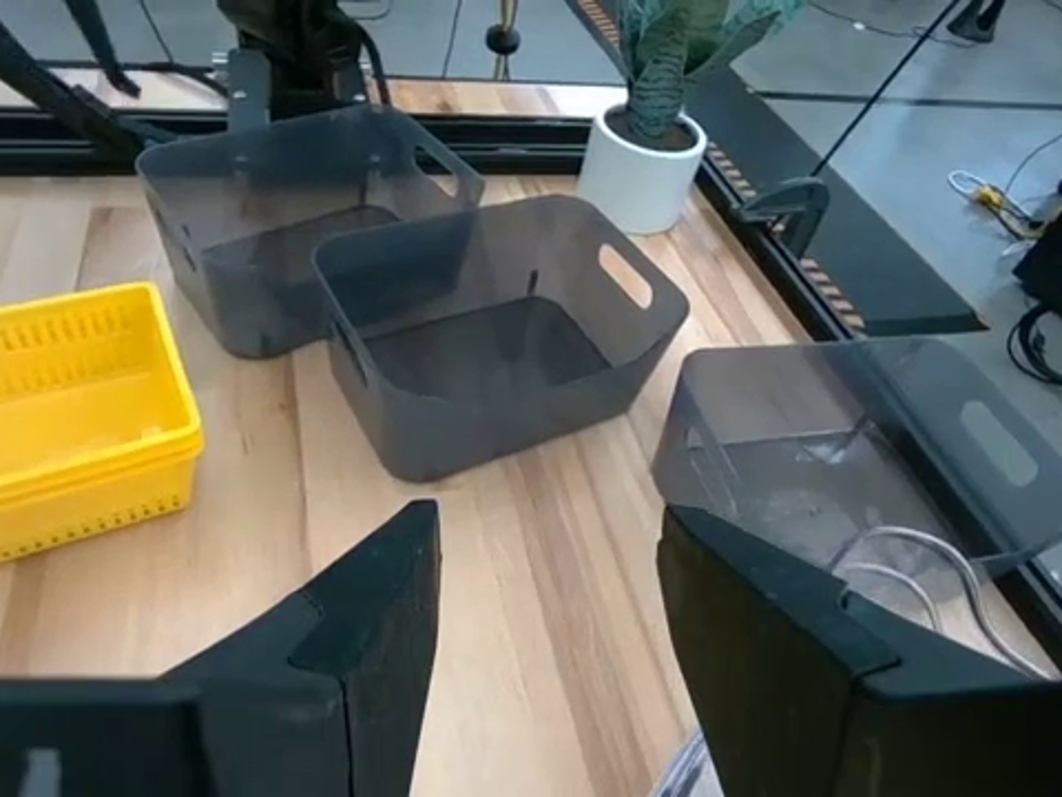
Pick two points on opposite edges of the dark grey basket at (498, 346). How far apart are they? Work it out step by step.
Real span ≈ 15.6 cm
Opposite edges: (483, 208), (532, 444)
Span in pixels = √((532 - 483)² + (444 - 208)²) = 241 px
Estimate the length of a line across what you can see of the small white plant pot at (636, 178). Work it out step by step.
Real span ≈ 9.1 cm
Opposite edges: (584, 155), (691, 183)
Span in pixels = √((691 - 584)² + (183 - 155)²) = 111 px
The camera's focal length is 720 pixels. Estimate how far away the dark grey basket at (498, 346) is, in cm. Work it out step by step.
Distance = focal length × real span / span in pixels = 720 × 15.6 / 241 = 46.6 cm
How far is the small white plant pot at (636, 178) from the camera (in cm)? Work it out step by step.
Distance = focal length × real span / span in pixels = 720 × 9.1 / 111 = 59.0 cm
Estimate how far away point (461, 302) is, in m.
0.505
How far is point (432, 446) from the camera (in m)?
0.387
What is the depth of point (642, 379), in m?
0.444
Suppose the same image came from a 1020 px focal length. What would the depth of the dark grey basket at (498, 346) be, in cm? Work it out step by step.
Distance = focal length × real span / span in pixels = 1020 × 15.6 / 241 = 66.0 cm
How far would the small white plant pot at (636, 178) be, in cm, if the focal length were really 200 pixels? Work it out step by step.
Distance = focal length × real span / span in pixels = 200 × 9.1 / 111 = 16.4 cm
